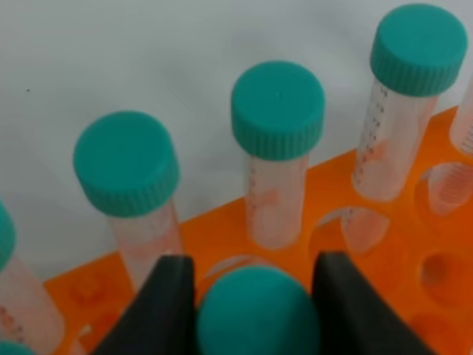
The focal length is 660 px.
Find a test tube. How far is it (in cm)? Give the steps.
Position in the image: (255, 327)
Endpoints: (195, 331), (319, 331)
Size in pixels = 319 - 195 = 124 px
Real size ~ 1.9 cm
Depth = focal length * real size / size in pixels = 660 * 1.9 / 124 = 10.1 cm
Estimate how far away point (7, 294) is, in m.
0.151
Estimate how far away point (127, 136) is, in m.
0.143
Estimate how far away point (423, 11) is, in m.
0.162
